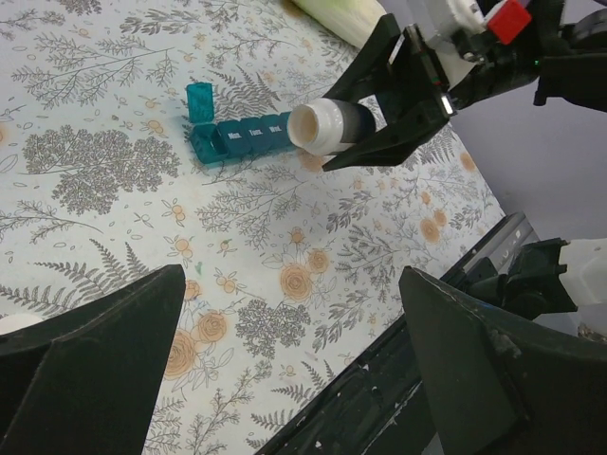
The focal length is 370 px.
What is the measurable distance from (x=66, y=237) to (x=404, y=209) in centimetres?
42.5

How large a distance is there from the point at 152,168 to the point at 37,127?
0.100m

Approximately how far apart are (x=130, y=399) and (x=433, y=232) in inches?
20.82

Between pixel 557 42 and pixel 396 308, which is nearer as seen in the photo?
pixel 557 42

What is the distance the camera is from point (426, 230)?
557 mm

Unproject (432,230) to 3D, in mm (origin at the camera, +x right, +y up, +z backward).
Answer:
(207, 0, -564)

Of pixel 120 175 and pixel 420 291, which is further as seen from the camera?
pixel 120 175

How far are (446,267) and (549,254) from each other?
0.454 feet

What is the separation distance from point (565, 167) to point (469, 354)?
0.711 metres

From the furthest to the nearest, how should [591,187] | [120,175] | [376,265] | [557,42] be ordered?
[591,187] > [376,265] > [120,175] > [557,42]

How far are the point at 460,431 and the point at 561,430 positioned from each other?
39mm

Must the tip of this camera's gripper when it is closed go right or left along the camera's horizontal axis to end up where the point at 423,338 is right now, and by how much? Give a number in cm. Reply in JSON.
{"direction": "right", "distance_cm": 4.4}

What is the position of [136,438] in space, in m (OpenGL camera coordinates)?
(-0.046, -0.060, -0.106)

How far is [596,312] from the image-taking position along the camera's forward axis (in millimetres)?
690

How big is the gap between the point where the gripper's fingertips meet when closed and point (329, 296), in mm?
282

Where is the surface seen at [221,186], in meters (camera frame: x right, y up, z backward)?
(-0.080, 0.048, -0.399)

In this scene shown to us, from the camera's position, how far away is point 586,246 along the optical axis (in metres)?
0.415

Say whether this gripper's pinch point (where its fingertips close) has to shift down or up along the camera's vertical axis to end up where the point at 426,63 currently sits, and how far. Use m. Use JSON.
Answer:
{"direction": "up", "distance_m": 0.147}

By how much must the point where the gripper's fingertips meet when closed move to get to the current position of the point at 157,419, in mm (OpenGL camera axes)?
(-109, -133, -146)

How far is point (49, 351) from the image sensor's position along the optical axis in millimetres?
69

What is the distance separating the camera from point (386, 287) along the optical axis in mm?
474

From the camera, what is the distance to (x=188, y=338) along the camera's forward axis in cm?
32.9

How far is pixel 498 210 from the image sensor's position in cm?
68.8

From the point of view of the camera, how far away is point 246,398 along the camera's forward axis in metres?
0.337

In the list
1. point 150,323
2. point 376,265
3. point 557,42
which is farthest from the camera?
point 376,265

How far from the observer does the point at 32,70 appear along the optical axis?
0.337 m

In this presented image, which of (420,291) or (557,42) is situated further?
(557,42)
